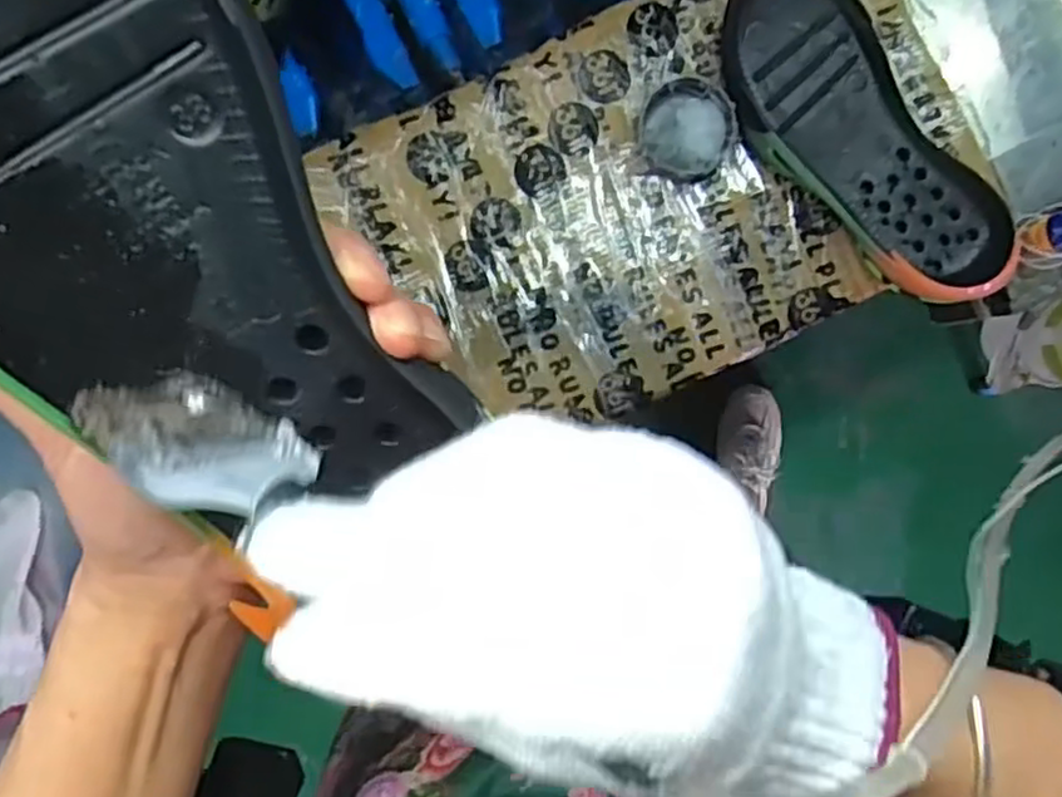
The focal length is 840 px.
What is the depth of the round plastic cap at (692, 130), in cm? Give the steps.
Edge pixels: (686, 77), (686, 183)
Physical span ≈ 6.8 cm
Apparent span = 183 − 77 = 106 px
Depth = focal length × physical span / apparent span = 840 × 6.8 / 106 = 53.9 cm
